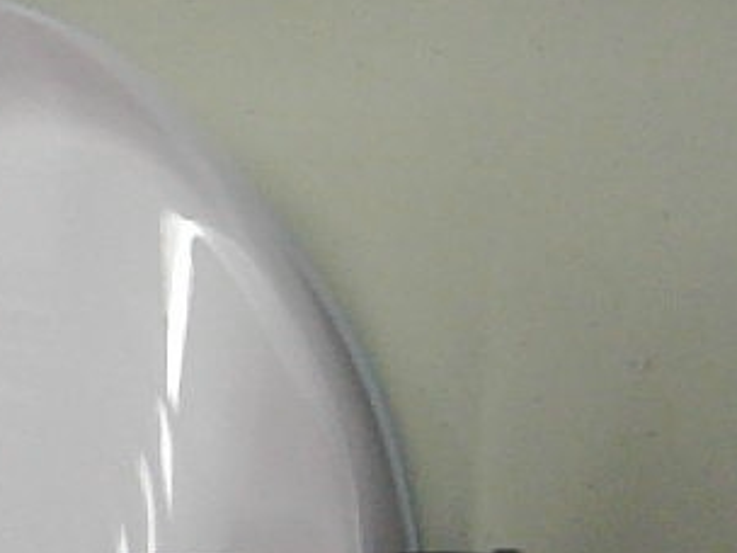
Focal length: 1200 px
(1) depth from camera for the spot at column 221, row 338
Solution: approx. 7.7 inches
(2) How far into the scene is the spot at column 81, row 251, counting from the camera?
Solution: approx. 8.6 inches
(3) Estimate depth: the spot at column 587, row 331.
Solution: approx. 6.9 inches
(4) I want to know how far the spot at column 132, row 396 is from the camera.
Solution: approx. 8.0 inches
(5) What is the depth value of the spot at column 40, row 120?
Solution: approx. 8.4 inches
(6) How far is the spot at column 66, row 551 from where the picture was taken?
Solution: approx. 7.5 inches
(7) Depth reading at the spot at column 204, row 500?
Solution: approx. 7.0 inches
